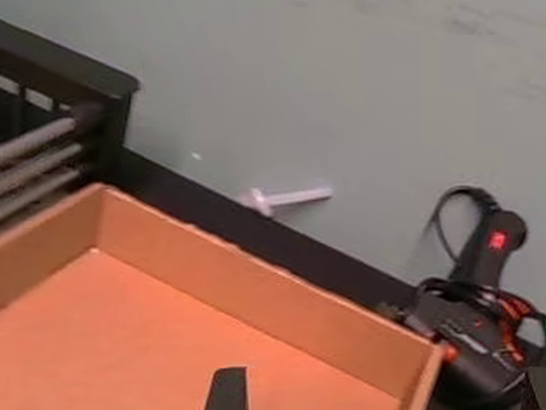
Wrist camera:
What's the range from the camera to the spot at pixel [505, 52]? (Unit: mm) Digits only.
365

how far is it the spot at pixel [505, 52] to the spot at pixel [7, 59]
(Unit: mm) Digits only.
271

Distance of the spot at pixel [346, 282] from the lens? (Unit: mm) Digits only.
424

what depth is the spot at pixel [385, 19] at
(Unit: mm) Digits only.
391

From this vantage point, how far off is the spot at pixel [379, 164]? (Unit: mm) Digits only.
426

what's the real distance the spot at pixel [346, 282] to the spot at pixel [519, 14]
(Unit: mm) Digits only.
188

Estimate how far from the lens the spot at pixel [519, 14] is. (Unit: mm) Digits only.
354

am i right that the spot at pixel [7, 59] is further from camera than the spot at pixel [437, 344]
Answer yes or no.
Yes

